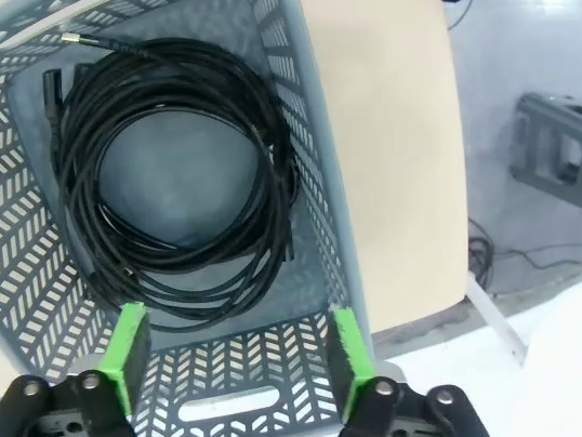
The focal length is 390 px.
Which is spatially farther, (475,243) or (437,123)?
(475,243)

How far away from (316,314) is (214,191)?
0.474 feet

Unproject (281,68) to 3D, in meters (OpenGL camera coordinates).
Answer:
(-0.004, 0.081, -0.203)

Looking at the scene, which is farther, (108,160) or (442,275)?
(442,275)

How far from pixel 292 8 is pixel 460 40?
1.18 m

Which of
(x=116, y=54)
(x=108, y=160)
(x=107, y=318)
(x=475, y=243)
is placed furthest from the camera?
(x=475, y=243)

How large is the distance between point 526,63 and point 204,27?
1291mm

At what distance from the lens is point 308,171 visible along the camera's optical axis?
227 mm

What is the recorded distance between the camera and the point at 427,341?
4.942ft

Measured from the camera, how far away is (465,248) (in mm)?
345

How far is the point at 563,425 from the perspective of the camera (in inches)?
21.08

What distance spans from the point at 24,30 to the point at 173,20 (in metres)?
0.11

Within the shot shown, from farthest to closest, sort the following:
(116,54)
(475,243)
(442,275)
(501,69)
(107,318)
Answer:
(475,243) → (501,69) → (442,275) → (107,318) → (116,54)

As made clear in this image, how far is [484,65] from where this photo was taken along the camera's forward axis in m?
1.11

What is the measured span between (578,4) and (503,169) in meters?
0.73

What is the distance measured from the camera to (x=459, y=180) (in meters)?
0.32

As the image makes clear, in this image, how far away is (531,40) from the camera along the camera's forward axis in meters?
1.08

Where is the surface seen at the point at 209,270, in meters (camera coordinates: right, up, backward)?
(-0.068, -0.044, -0.321)

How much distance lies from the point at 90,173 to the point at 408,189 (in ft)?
0.81

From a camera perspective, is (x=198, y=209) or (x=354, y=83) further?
(x=198, y=209)

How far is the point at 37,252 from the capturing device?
0.25 meters

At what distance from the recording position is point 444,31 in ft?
0.86

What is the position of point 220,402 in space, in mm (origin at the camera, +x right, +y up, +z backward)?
(-58, -154, -300)
